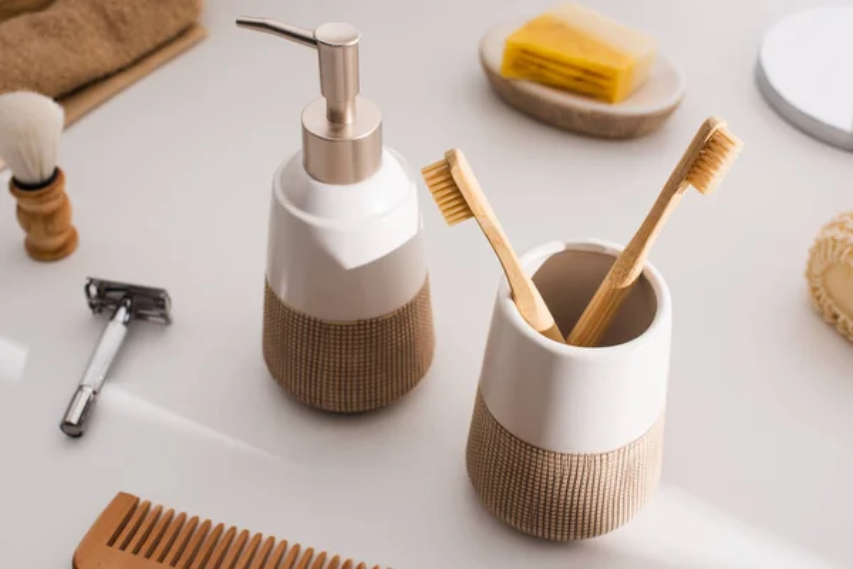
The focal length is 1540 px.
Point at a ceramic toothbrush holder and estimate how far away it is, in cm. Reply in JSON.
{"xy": [572, 403], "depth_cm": 61.2}
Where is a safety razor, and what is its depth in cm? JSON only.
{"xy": [111, 337], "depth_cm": 73.7}
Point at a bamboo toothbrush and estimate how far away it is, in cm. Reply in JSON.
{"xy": [637, 251], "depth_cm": 61.7}
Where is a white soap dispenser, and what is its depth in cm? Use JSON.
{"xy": [343, 248], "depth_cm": 64.8}
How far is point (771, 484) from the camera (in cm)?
70.2
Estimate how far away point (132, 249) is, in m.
0.82
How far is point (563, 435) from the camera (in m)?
0.62
